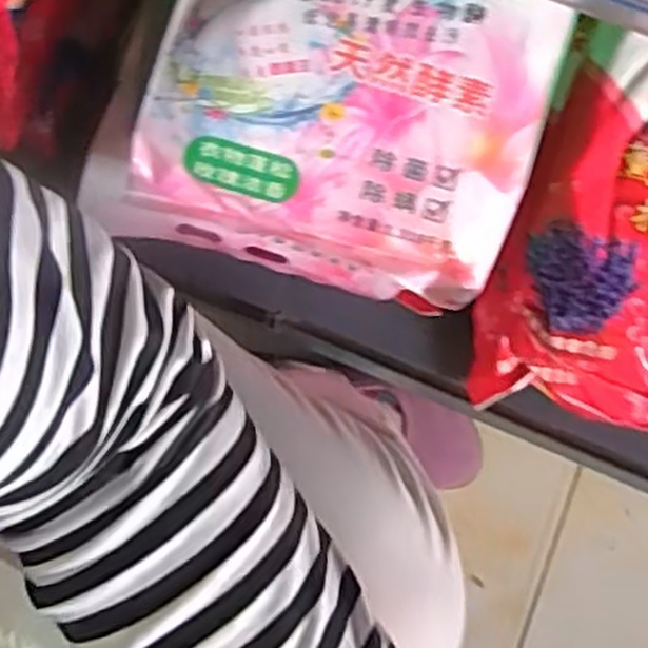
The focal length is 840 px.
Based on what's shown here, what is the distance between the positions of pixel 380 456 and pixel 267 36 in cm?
23.6

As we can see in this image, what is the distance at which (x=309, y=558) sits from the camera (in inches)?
10.39

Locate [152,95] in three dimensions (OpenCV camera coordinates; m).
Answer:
(-0.096, -0.128, 0.452)

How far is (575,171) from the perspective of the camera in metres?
0.517

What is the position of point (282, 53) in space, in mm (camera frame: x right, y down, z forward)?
(-23, -150, 448)

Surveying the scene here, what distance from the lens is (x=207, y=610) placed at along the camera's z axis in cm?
24.2

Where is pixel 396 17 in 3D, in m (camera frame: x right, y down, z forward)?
(0.040, -0.171, 0.450)

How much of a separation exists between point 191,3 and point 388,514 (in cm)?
29.3

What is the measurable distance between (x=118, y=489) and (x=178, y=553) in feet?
0.079

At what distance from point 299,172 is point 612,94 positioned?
0.208 metres

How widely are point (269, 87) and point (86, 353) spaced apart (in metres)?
0.275

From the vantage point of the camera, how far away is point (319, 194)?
0.474 m

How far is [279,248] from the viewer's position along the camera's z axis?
0.546 m

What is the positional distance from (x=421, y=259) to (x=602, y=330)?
114mm

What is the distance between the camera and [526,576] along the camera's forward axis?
2.452 feet

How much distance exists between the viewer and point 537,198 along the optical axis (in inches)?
20.64

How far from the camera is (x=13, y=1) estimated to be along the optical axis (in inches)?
19.92

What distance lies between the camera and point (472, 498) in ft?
2.509
